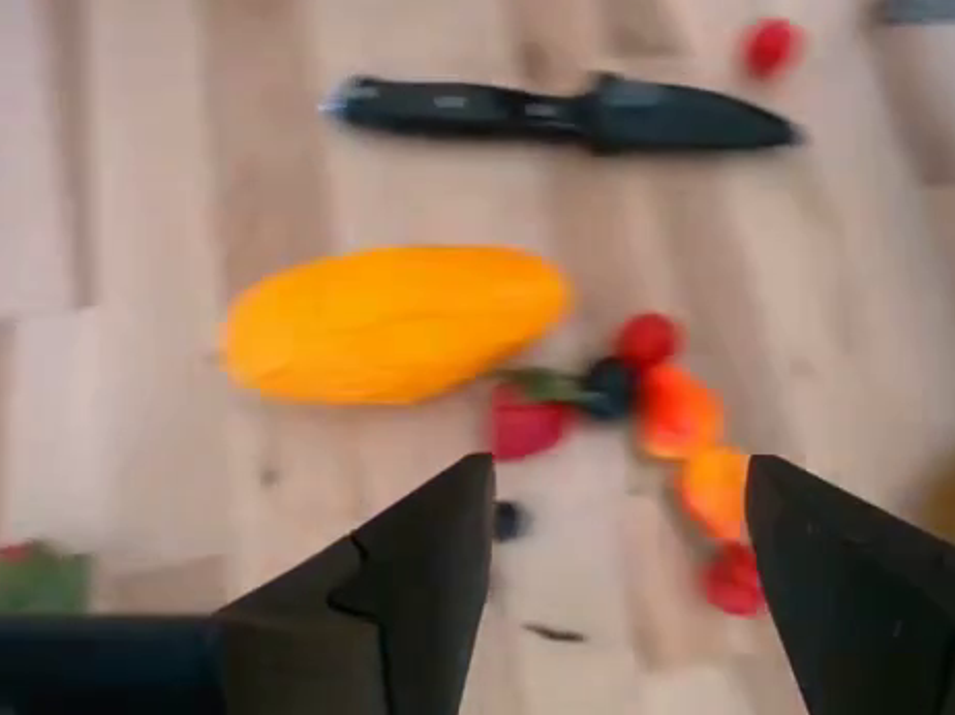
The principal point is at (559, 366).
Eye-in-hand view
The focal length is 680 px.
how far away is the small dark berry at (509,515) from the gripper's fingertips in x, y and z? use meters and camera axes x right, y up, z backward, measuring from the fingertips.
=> (-0.028, -0.036, -0.138)
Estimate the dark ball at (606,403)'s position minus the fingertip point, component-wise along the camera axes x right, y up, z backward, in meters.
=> (0.008, 0.004, -0.144)
